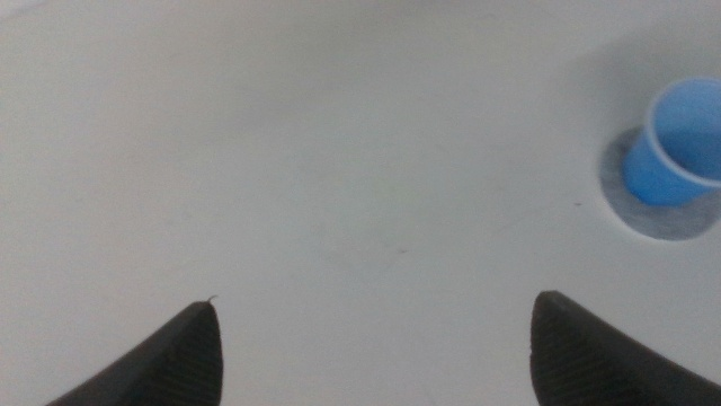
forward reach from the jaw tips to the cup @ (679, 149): 25.3 cm
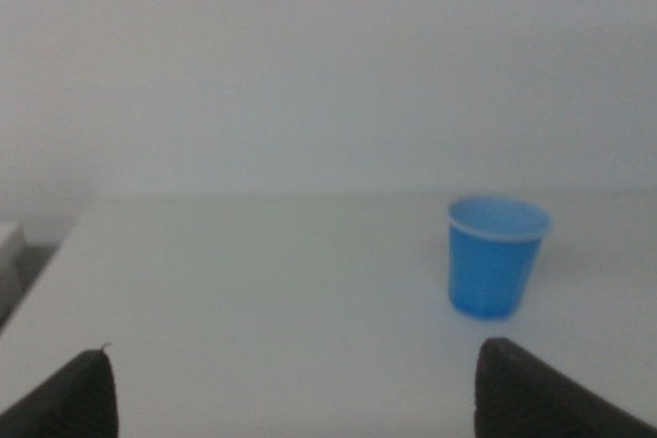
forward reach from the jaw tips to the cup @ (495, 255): 27.8 cm
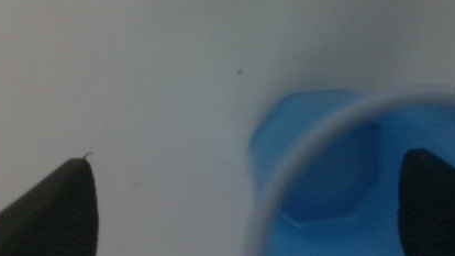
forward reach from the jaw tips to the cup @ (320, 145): 5.0 cm
